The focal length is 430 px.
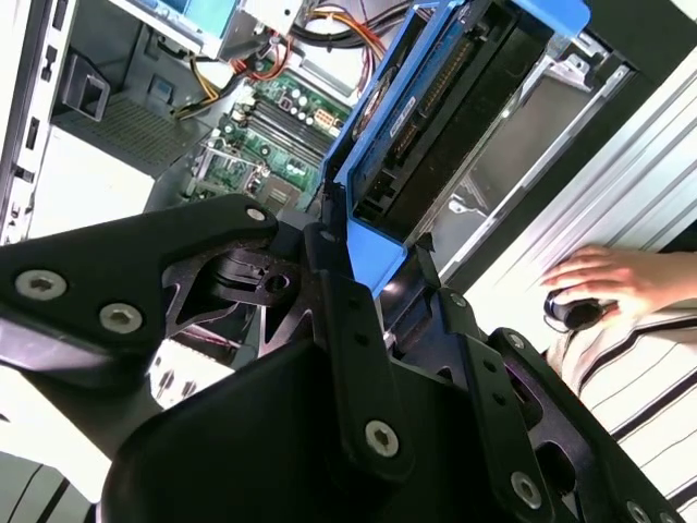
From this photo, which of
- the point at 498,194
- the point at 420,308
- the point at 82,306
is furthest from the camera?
the point at 498,194

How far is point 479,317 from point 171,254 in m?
0.553

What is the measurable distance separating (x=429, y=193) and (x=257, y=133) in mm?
347

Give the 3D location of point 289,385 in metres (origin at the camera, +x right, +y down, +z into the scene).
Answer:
(-0.010, 0.022, 0.074)

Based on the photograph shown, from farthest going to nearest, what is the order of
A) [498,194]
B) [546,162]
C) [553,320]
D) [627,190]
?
[553,320], [627,190], [498,194], [546,162]

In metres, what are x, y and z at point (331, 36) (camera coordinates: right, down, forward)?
(-0.013, -0.189, 0.364)

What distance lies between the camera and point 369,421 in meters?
0.066

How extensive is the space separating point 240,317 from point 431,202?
13.53 inches

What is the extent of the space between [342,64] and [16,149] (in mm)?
284

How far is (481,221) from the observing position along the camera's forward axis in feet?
1.096

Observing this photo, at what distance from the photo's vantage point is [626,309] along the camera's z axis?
499 mm

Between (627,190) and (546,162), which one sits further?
(627,190)

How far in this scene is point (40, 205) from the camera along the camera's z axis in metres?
0.346

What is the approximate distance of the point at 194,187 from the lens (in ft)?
1.596

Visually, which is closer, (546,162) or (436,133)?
(436,133)

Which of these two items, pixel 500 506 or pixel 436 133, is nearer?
pixel 500 506

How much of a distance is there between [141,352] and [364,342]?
0.039m

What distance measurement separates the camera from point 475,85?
0.423 ft

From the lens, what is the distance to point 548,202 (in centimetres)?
31.0

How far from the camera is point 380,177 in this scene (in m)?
0.142

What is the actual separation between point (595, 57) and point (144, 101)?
15.43 inches

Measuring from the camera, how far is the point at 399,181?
142 millimetres

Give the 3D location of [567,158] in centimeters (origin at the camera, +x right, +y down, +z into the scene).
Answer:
(15.2, -6.9, 29.4)
